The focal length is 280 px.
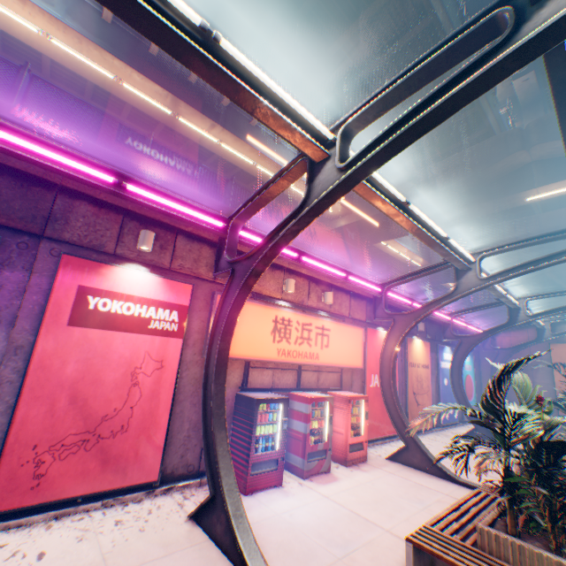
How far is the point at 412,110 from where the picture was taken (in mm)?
3654

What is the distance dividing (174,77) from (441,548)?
1732 cm

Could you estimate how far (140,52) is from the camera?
39.0 ft

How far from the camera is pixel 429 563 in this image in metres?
4.48

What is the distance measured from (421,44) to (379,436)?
15949 mm

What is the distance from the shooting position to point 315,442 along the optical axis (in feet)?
26.2

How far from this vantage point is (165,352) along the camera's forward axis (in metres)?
6.43

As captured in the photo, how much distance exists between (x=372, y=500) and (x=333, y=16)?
1564cm

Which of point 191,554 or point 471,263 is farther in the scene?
point 471,263

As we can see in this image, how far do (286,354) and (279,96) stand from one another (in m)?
6.60

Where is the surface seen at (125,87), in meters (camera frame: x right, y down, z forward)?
(-7.00, -8.65, 12.55)

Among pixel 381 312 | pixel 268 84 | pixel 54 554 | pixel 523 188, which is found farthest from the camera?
pixel 523 188

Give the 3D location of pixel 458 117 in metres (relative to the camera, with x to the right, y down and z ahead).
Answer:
(8.70, -8.22, 14.03)

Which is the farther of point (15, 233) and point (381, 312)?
point (381, 312)

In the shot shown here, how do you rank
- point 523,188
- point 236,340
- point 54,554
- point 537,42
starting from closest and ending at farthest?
1. point 537,42
2. point 54,554
3. point 236,340
4. point 523,188

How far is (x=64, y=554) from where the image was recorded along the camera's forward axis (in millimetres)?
4109

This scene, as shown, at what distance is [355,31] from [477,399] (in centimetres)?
2311

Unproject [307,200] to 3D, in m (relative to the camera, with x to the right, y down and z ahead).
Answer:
(0.43, -1.45, 4.96)

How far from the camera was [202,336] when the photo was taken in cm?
723

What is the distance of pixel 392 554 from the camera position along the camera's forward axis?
15.8 feet

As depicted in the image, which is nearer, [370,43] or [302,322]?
[302,322]

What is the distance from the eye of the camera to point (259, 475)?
6.59m

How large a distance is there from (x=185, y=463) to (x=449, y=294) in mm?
9195
